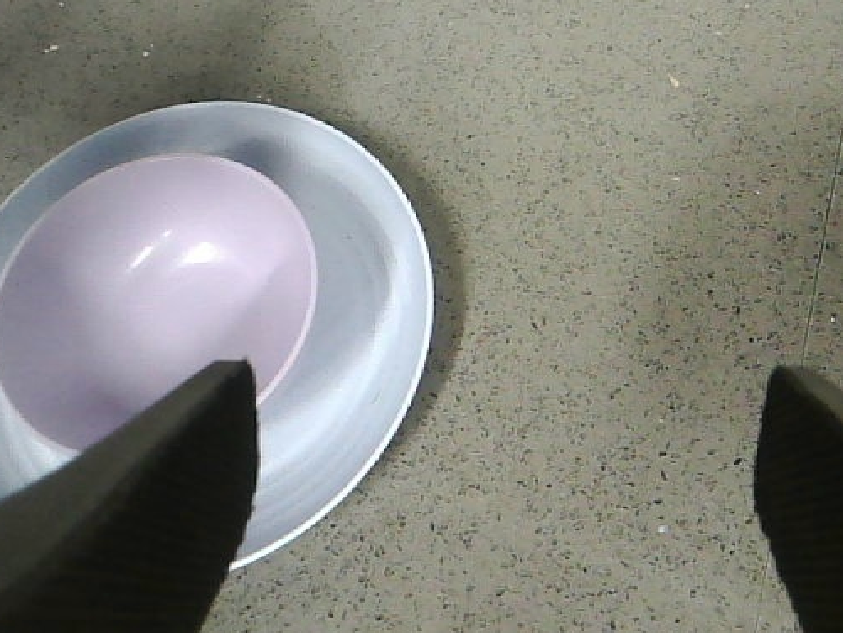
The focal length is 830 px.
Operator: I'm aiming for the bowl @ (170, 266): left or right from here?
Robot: left
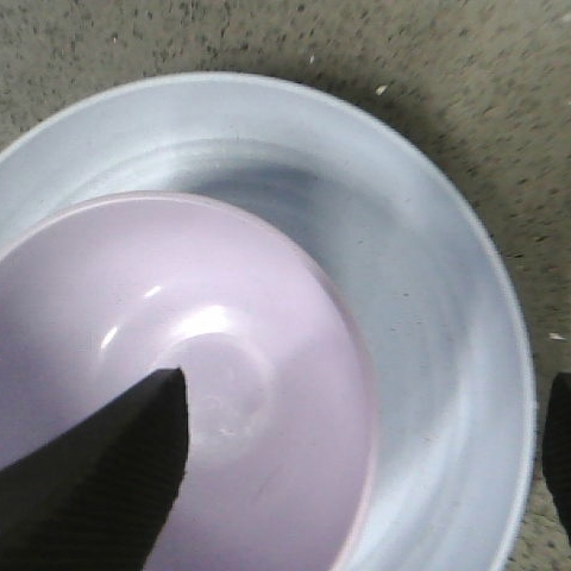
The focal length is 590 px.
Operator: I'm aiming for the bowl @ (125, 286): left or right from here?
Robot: left
